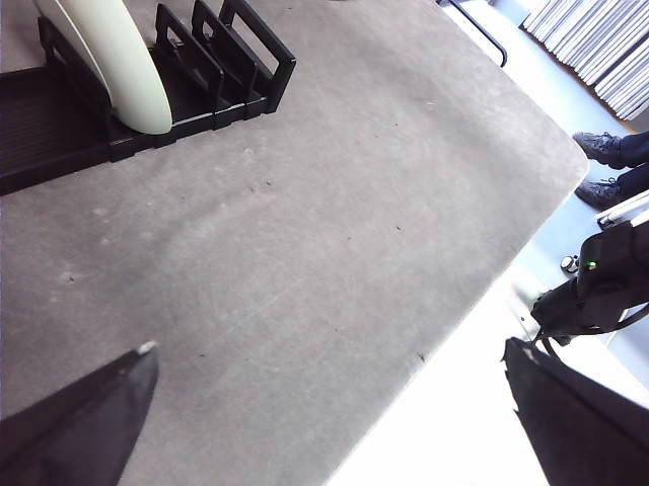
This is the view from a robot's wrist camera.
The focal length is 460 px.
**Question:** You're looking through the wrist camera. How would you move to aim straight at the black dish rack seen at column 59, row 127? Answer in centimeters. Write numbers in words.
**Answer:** left: twenty-six centimetres; up: two centimetres

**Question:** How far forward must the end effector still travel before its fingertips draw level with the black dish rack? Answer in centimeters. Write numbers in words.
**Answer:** thirty-four centimetres

